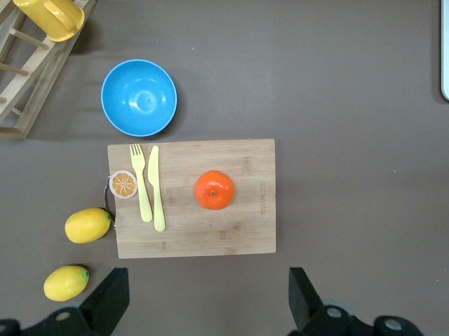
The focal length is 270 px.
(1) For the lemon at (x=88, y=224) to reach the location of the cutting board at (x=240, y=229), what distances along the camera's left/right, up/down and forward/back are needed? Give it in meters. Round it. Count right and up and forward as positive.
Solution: 0.29, -0.02, 0.04
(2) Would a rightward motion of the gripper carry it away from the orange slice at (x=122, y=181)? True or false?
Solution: True.
